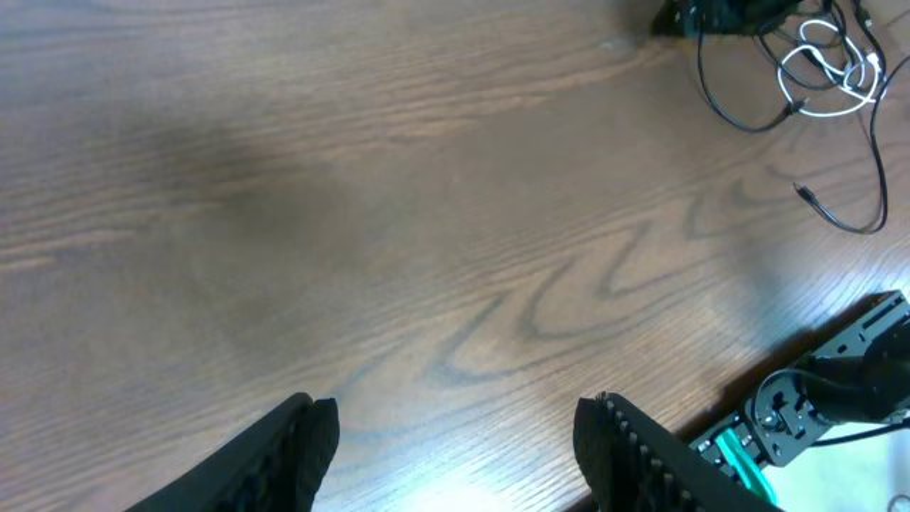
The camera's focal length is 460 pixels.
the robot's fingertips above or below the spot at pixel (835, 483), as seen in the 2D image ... Above.
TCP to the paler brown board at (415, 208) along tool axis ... 36.5 cm.
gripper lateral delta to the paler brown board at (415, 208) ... 4.3 cm to the left.
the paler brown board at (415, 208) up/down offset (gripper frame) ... 8.8 cm down.
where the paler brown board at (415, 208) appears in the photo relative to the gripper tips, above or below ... Above.
